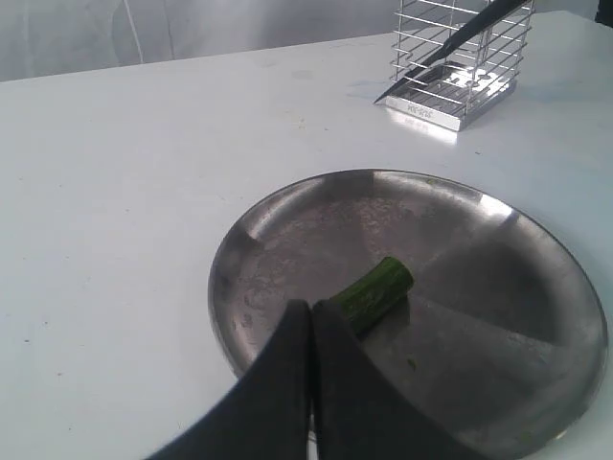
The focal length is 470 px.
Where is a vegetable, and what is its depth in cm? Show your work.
Location: (374, 293)
Edges: (362, 276), (389, 312)
Apparent size = sqrt((389 - 362)**2 + (312 - 276)**2) = 45 px
Actual size ~ 2.8 cm
Distance = focal length * actual size / apparent size = 470 * 2.8 / 45 = 29.2 cm
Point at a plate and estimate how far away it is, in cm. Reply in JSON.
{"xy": [478, 278], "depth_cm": 33.6}
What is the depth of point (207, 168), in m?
0.45
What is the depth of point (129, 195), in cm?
41.6
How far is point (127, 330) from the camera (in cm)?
30.2
